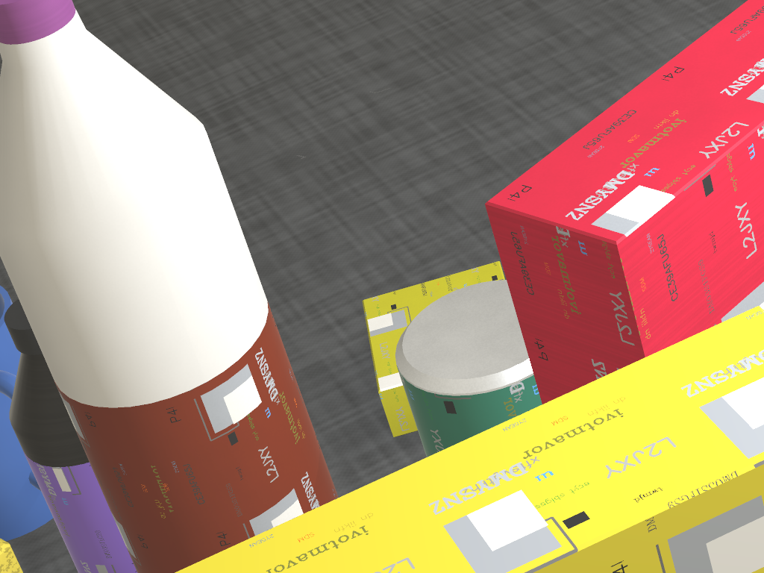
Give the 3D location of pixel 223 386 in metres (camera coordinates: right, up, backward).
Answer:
(-0.059, -0.037, -0.828)

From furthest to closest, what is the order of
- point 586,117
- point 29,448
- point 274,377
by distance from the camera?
1. point 586,117
2. point 29,448
3. point 274,377

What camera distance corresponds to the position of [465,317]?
2.935 feet

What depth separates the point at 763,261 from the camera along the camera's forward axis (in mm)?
769

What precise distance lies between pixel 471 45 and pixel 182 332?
1.841 feet

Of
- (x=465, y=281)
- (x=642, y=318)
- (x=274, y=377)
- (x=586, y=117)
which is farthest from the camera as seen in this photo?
(x=586, y=117)

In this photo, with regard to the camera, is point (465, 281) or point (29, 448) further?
point (465, 281)

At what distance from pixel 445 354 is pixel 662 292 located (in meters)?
0.159

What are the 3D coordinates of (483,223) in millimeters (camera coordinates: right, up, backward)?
(53, 33, -1162)

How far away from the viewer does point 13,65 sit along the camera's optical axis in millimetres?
779

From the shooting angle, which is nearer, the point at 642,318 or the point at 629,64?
the point at 642,318

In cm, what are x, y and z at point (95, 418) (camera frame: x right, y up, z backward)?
(-10.8, -5.0, -83.5)

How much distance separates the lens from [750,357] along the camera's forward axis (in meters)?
0.537

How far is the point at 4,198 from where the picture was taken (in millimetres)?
793

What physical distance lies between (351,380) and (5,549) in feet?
0.640

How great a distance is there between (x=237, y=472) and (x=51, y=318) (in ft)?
0.313

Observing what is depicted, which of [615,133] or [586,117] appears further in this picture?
[586,117]

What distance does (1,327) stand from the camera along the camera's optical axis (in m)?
1.005

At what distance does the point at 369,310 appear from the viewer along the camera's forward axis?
3.511 feet

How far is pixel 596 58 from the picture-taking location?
1277 mm

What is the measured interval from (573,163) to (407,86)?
558 mm

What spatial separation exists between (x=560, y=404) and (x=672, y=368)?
0.029m

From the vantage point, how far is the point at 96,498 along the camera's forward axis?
927 millimetres
